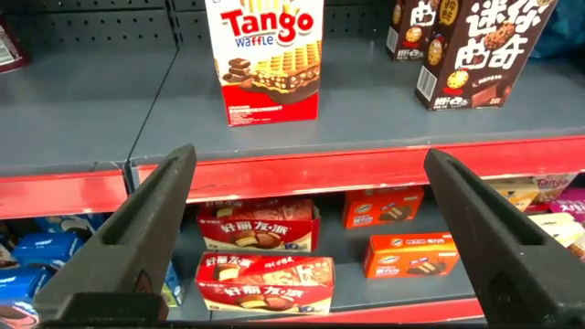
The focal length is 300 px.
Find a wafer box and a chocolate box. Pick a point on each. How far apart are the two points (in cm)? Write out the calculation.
Wafer box: at (270, 59), depth: about 29.2 cm
Chocolate box: at (475, 50), depth: about 28.7 cm
Gap in the image plane: about 20.3 cm
Depth gap = 29.2 - 28.7 = 0.5 cm
Total distance = sqrt(gap in the image plane^2 + depth gap^2) = sqrt(20.3^2 + 0.5^2) = 20.3 cm
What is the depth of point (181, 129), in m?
0.32
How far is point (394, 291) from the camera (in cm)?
57.7
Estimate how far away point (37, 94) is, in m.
0.38
